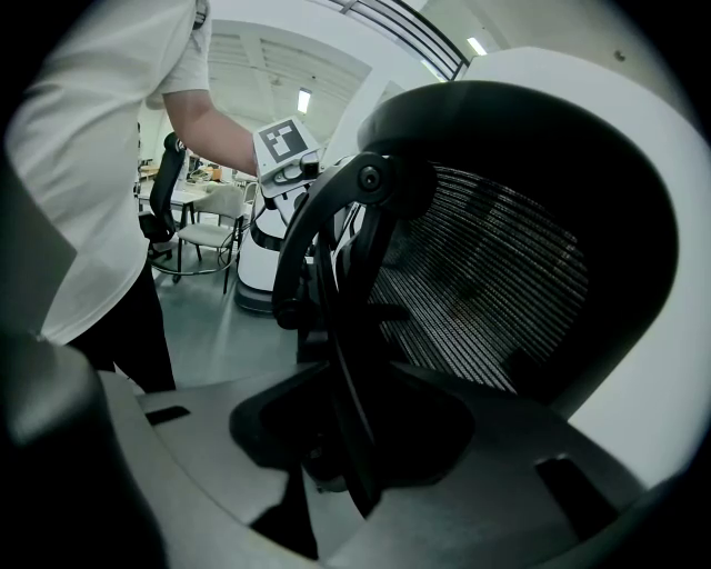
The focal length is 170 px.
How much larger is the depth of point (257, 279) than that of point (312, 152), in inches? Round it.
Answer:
Approx. 36 inches
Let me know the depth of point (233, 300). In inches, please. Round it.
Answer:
Approx. 47 inches
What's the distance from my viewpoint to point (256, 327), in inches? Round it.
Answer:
Approx. 44 inches
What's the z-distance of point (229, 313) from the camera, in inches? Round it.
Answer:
Approx. 42 inches
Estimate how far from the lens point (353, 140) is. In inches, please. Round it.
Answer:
Approx. 53 inches
